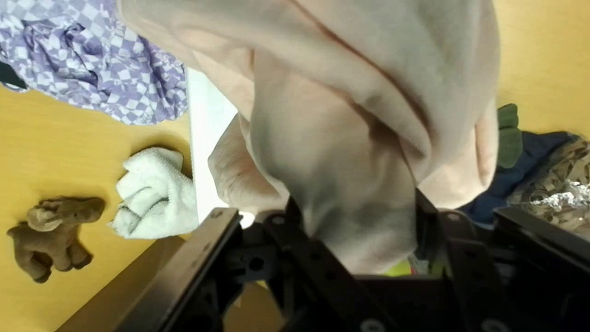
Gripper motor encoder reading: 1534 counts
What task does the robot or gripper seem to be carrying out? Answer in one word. Grasping
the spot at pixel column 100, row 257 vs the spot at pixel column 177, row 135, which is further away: the spot at pixel column 100, row 257
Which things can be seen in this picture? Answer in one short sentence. There is a pale peach cloth, a purple checkered cloth, a white cloth, a brown stuffed animal, some dark and patterned items on the right, and a black gripper.
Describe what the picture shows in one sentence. A black gripper holds a bunched-up pale peach cloth above a yellowish surface, with other fabrics and a brown plush animal lying around it.
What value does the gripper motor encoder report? 1534 counts
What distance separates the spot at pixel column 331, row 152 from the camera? 13.7 centimeters
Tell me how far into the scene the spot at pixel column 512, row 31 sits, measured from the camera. 53.5 centimeters
